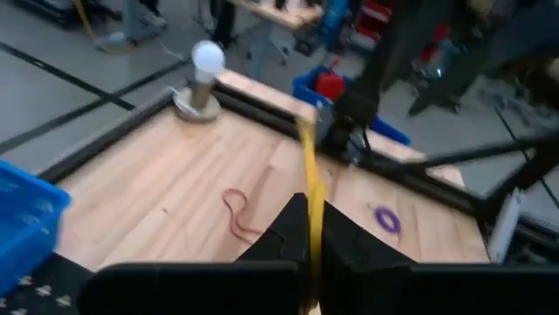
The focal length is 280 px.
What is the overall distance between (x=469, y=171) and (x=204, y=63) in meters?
2.686

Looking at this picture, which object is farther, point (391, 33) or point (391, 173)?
point (391, 173)

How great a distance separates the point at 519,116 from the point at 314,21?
12.994ft

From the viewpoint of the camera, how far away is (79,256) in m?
0.340

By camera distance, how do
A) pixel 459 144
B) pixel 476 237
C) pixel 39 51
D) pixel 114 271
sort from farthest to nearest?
1. pixel 459 144
2. pixel 39 51
3. pixel 476 237
4. pixel 114 271

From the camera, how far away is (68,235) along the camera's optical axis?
1.164 ft

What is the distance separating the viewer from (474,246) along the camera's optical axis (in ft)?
1.846

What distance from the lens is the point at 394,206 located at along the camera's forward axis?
1.898 ft

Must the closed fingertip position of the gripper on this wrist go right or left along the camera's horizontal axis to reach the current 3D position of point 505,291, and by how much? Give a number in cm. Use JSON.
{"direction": "right", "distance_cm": 1.8}

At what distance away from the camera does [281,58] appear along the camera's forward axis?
125.76 inches

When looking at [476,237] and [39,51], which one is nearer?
[476,237]

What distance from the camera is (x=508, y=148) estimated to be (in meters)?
0.527

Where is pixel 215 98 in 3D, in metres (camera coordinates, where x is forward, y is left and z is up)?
(0.647, 0.152, 0.141)

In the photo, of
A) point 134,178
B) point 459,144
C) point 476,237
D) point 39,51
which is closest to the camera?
point 134,178

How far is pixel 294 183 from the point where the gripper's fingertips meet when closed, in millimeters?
438

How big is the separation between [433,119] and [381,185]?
313.7 centimetres

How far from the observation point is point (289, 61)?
3.194 meters

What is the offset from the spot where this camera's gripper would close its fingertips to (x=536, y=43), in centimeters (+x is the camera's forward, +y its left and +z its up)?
(4.5, -13.1, 8.3)

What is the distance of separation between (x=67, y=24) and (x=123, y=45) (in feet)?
1.566

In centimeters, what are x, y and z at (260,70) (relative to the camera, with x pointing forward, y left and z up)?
(277.9, 20.7, 88.1)

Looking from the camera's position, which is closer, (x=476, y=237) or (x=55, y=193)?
(x=55, y=193)

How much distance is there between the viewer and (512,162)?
2.850 metres

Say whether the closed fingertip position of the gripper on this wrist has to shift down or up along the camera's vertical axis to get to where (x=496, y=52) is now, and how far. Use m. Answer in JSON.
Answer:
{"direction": "up", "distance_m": 0.083}

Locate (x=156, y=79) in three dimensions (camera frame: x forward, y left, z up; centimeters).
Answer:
(225.4, 100.1, 64.8)

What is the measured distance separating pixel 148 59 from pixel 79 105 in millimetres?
850

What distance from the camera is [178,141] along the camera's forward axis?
54.1 cm

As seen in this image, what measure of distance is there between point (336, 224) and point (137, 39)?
10.166 feet
